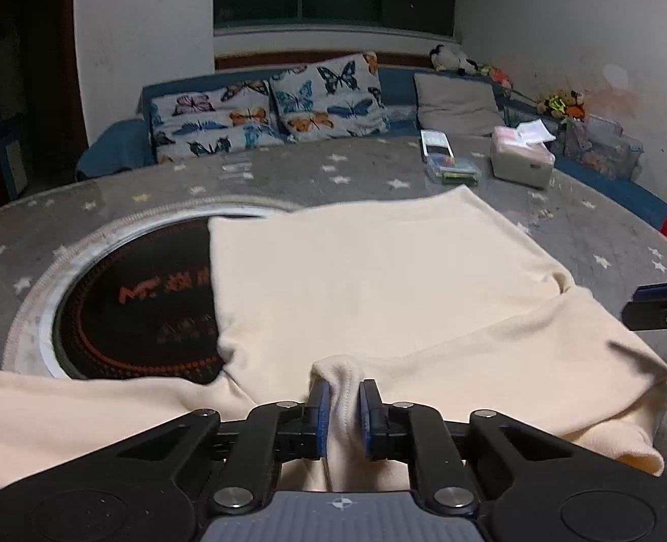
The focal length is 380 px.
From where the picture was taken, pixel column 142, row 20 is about 1.49 metres away.
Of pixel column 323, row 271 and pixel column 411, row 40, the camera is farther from pixel column 411, row 40.
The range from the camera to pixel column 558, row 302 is 0.23 metres.
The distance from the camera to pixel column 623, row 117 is 1.58 metres.
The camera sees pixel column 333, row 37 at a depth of 2.30 metres.
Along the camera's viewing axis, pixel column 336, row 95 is 1.86 metres out.
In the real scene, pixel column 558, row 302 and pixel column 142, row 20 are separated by 2.19 metres, point to point.
